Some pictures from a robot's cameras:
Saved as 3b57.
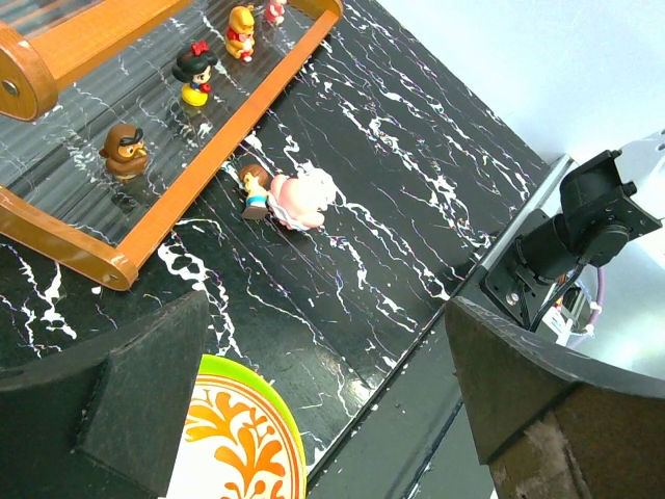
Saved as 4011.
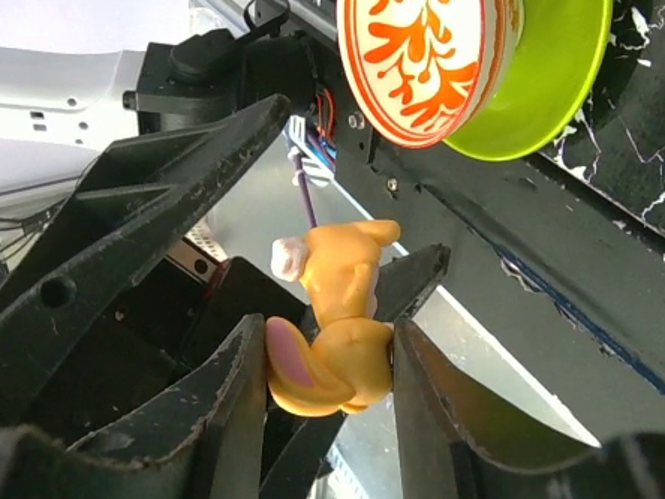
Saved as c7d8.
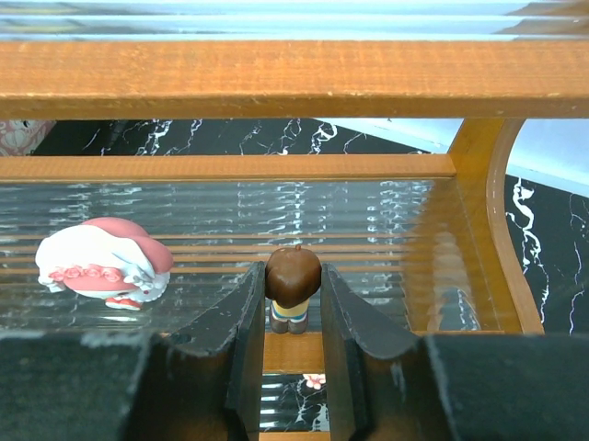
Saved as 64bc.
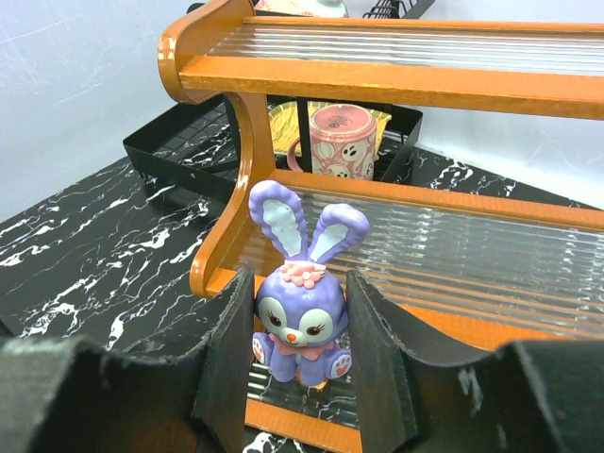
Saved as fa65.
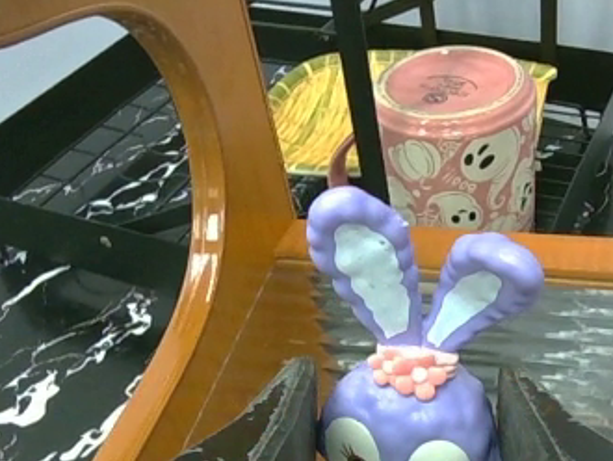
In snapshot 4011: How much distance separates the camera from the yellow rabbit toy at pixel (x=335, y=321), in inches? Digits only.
5.6
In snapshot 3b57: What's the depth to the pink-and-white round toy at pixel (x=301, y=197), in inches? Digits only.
14.1
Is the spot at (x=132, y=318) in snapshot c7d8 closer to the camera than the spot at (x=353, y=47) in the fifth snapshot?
Yep
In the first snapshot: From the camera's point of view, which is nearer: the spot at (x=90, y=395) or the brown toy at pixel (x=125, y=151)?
spot at (x=90, y=395)
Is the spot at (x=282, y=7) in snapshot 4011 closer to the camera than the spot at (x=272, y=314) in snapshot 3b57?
Nope
